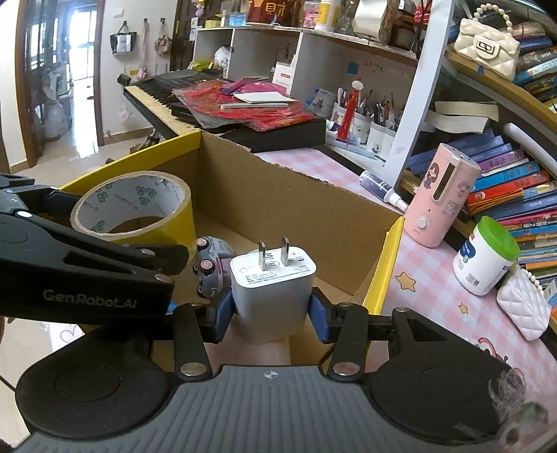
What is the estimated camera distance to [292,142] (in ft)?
1.903

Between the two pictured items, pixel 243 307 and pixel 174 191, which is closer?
pixel 243 307

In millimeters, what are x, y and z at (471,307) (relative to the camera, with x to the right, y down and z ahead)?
(309, 115, 297)

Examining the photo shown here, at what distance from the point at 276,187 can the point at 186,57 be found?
2.125 metres

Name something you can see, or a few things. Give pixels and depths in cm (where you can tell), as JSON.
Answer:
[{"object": "floor", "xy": [80, 146], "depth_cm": 200.5}, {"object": "doorway", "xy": [82, 45]}]

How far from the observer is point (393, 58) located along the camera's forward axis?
0.609m

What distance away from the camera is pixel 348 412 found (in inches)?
1.64

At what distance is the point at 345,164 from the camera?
1.932 ft

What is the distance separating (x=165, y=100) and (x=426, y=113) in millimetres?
752

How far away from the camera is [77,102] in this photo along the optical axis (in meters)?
2.074

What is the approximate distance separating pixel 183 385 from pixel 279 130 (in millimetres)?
555

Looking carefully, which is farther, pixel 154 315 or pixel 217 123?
pixel 217 123

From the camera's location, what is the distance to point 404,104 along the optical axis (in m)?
0.636

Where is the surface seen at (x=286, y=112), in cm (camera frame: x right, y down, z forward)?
(3.9, -29.0, 58.4)

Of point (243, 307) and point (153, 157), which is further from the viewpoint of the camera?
point (153, 157)

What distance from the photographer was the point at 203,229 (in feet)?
1.059

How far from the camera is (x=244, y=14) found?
2.557 feet

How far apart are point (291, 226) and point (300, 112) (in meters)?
0.444
